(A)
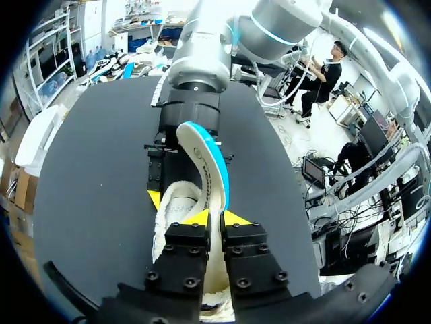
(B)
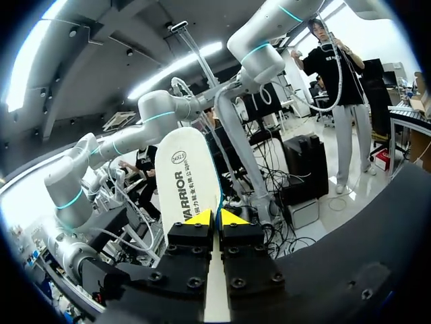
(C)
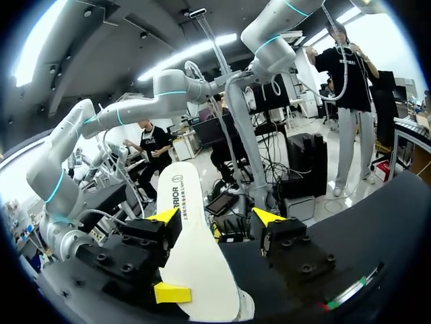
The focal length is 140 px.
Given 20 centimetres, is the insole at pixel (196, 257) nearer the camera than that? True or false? True.
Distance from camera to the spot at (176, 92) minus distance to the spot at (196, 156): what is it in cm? -377.7
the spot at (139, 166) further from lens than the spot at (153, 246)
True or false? True.
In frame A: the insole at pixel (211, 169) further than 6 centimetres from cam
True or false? True.
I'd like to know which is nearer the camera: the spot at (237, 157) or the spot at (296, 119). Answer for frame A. spot at (237, 157)
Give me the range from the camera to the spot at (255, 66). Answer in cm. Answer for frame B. 34.8
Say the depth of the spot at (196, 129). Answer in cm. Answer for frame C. 127.3
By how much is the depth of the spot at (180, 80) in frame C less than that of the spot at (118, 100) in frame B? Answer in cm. 316.9
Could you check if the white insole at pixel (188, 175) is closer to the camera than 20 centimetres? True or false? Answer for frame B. True.
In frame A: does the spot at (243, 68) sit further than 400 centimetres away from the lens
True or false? False.
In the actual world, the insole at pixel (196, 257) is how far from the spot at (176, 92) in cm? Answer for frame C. 47.3
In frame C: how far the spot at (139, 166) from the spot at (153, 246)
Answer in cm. 238.5
